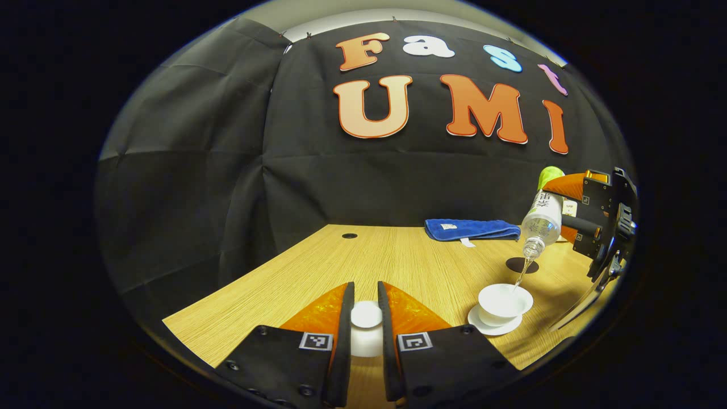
**What's the depth to pixel (469, 309)? Roughly is fine.**
9 in.

**What's the depth to pixel (252, 141)? Roughly is fine.**
21 in.

**What's the depth to pixel (399, 274)? Roughly is fine.**
15 in.

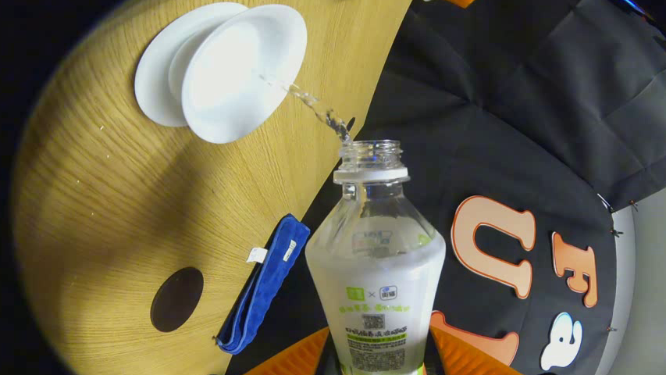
**What's the depth to pixel (461, 326)? Roughly is fine.**
16 in.

**What's the depth to pixel (519, 80)? Roughly is fine.**
21 in.

**What's the depth to pixel (302, 298)? Roughly is fine.**
18 in.

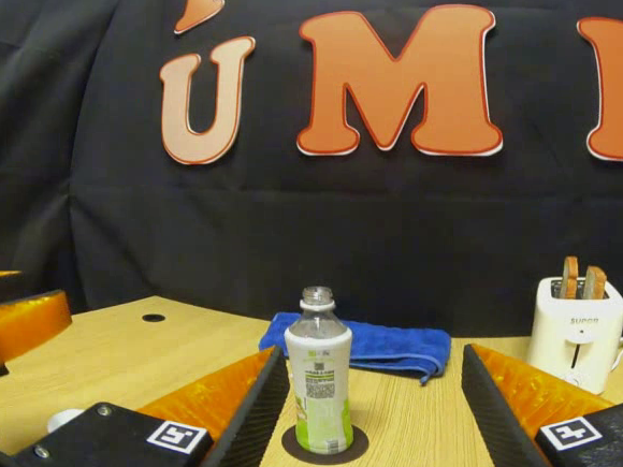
**What's the depth to pixel (486, 186)? Roughly is fine.**
18 in.

**What's the depth to pixel (545, 159)? Roughly is fine.**
16 in.

**What's the depth to pixel (162, 122)? Roughly is fine.**
27 in.

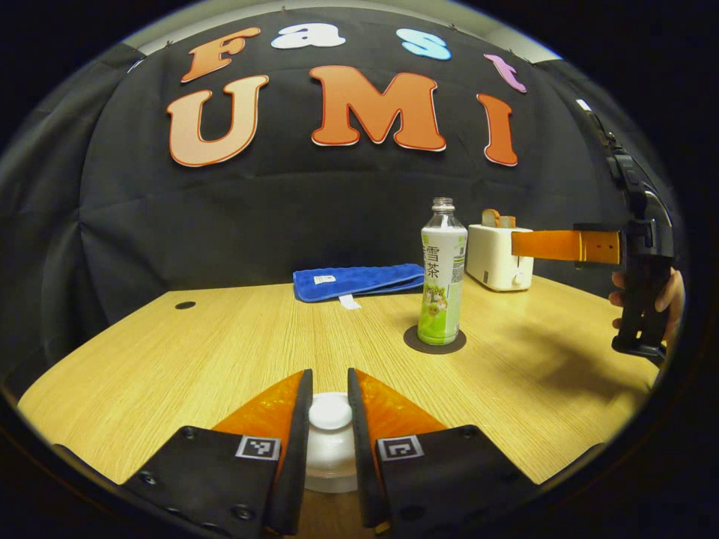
**What's the depth to pixel (152, 245)? Roughly is fine.**
20 in.

**What's the depth to pixel (211, 274)? Roughly is fine.**
24 in.

**What's the depth to pixel (502, 269)? Roughly is fine.**
19 in.

